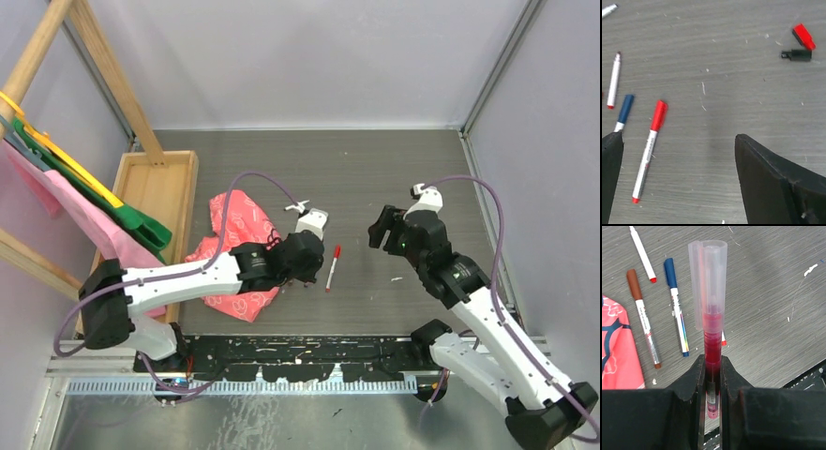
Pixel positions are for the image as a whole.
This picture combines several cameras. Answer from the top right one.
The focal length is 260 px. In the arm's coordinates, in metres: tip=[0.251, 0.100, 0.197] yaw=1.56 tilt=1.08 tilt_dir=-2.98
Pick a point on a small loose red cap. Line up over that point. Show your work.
Small loose red cap: at (803, 36)
Going straight down, the gripper lands at: (727, 146)
Gap right in the image ≈ 0.096 m
Gap up in the image ≈ 0.127 m
Image right, in the arm's axes = (cos(yaw), sin(yaw)) = (cos(1.56), sin(1.56)) = (0.011, 1.000)
Image up, in the arm's axes = (-sin(yaw), cos(yaw)) = (-1.000, 0.011)
Move = gap right * image right + gap up * image up = 0.096 * (0.011, 1.000) + 0.127 * (-1.000, 0.011) = (-0.126, 0.097) m
Target = tip + move = (0.251, 0.100) + (-0.126, 0.097) = (0.125, 0.197) m
Distance to move = sqrt((-0.126)^2 + 0.097^2) = 0.159 m
Lined up to begin with (within 0.02 m)? 0.159 >= 0.02, so no
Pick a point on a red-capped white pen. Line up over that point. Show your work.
Red-capped white pen: at (649, 147)
Going straight down, the gripper lands at: (727, 146)
Gap right in the image ≈ -0.103 m
Gap up in the image ≈ 0.000 m
Image right, in the arm's axes = (cos(yaw), sin(yaw)) = (cos(1.56), sin(1.56)) = (0.011, 1.000)
Image up, in the arm's axes = (-sin(yaw), cos(yaw)) = (-1.000, 0.011)
Move = gap right * image right + gap up * image up = -0.103 * (0.011, 1.000) + 0.000 * (-1.000, 0.011) = (-0.001, -0.103) m
Target = tip + move = (0.251, 0.100) + (-0.001, -0.103) = (0.250, -0.003) m
Distance to move = sqrt((-0.001)^2 + (-0.103)^2) = 0.103 m
Lined up to begin with (within 0.02 m)? 0.103 >= 0.02, so no
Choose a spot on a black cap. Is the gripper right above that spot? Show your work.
Black cap: at (796, 55)
Going straight down, the gripper lands at: (727, 146)
Gap right in the image ≈ 0.087 m
Gap up in the image ≈ 0.106 m
Image right, in the arm's axes = (cos(yaw), sin(yaw)) = (cos(1.56), sin(1.56)) = (0.011, 1.000)
Image up, in the arm's axes = (-sin(yaw), cos(yaw)) = (-1.000, 0.011)
Move = gap right * image right + gap up * image up = 0.087 * (0.011, 1.000) + 0.106 * (-1.000, 0.011) = (-0.105, 0.088) m
Target = tip + move = (0.251, 0.100) + (-0.105, 0.088) = (0.146, 0.188) m
Distance to move = sqrt((-0.105)^2 + 0.088^2) = 0.137 m
Lined up (within 0.02 m)? 0.137 >= 0.02, so no
